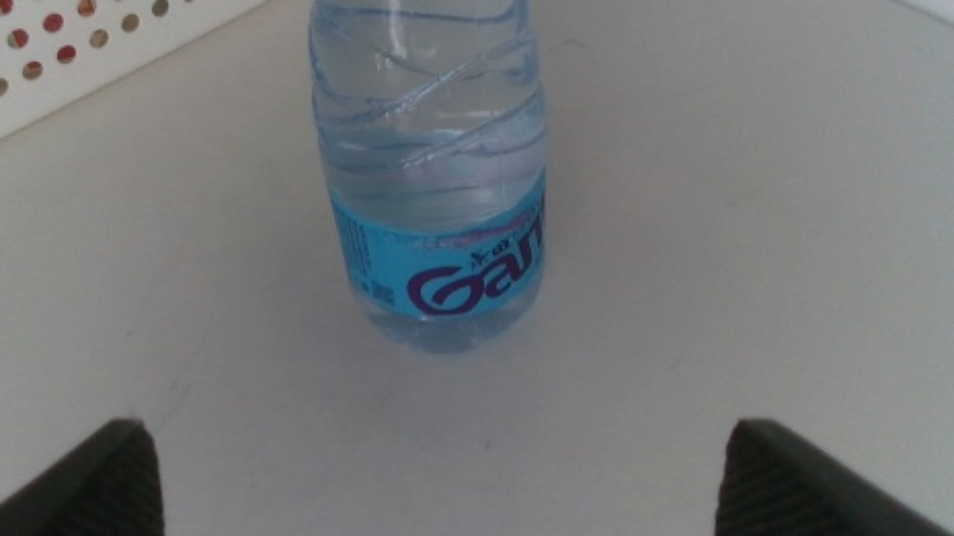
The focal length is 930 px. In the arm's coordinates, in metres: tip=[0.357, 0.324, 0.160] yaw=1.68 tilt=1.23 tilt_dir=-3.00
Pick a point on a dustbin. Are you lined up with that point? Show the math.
Dustbin: at (7, 7)
Where the gripper would land if lowered straight down: below the image
Offset right in the image ≈ -0.165 m
Offset up in the image ≈ 0.267 m
Image right, in the arm's axes = (cos(yaw), sin(yaw)) = (cos(1.68), sin(1.68)) = (-0.109, 0.994)
Image up, in the arm's axes = (-sin(yaw), cos(yaw)) = (-0.994, -0.109)
Move = offset right × image right + offset up × image up = -0.165 × (-0.109, 0.994) + 0.267 × (-0.994, -0.109) = (-0.247, -0.193) m
Goal = tip + move = (0.357, 0.324) + (-0.247, -0.193) = (0.110, 0.131) m
Length of the move = √((-0.247)² + (-0.193)²) = 0.313 m
Lined up (within 0.02 m)? 0.313 ≥ 0.02, so no
